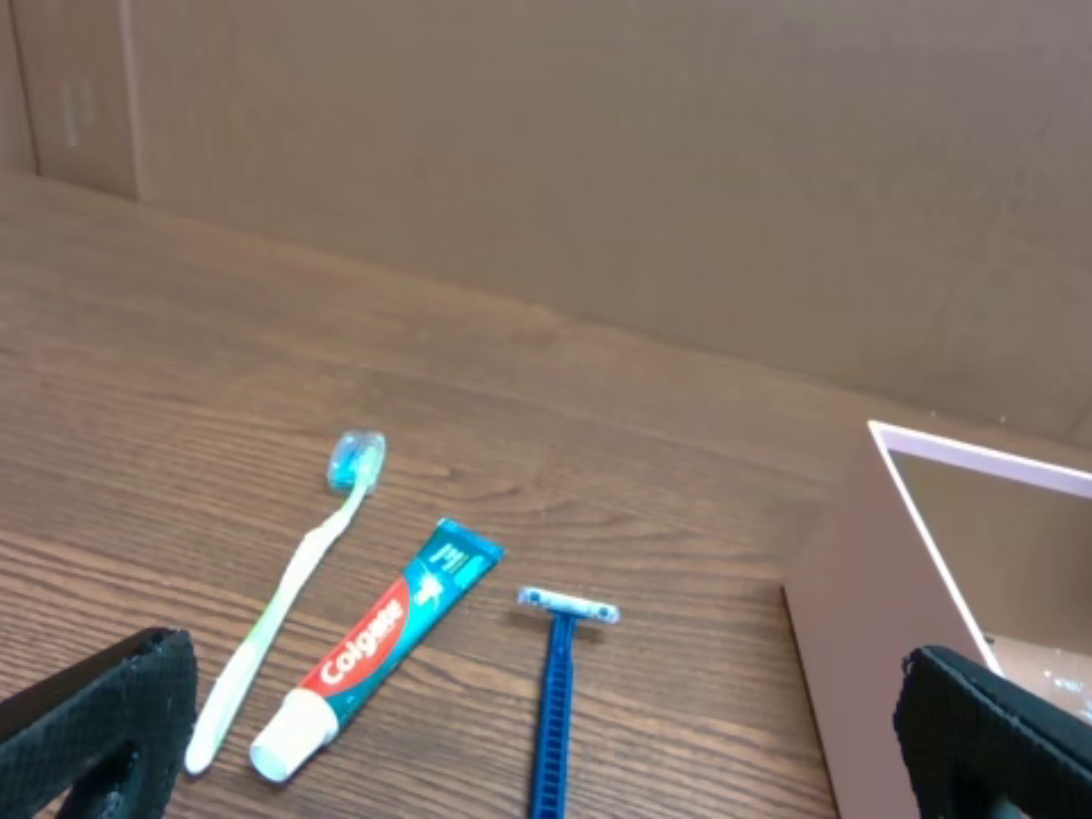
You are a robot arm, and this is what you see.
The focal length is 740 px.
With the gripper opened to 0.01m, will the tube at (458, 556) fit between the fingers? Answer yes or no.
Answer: No.
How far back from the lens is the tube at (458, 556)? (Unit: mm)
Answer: The tube at (458, 556) sits about 337mm away.
